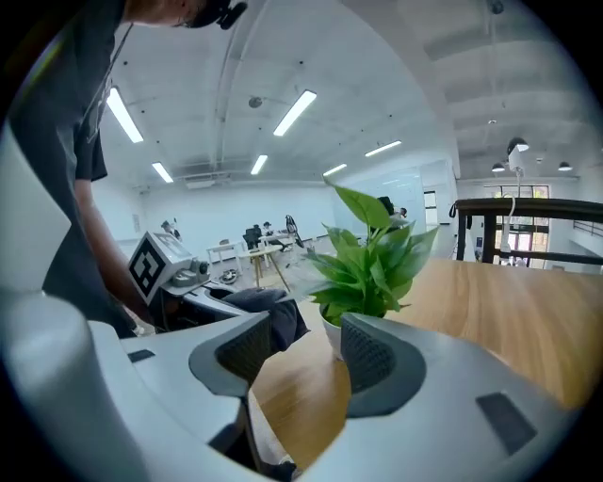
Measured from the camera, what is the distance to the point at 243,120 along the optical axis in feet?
8.125

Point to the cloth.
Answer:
[285,329]

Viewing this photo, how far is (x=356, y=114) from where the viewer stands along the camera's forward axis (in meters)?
2.753

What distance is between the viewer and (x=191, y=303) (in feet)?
0.439

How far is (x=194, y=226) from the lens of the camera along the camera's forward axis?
3.933 meters

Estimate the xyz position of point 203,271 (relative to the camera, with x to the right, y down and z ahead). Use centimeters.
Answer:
(-15.9, 4.6, 19.4)

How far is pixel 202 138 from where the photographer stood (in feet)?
7.971

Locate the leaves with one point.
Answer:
(368,253)

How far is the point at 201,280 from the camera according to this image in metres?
0.186

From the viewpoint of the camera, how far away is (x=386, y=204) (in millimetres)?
1694

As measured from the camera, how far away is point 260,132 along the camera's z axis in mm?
3049
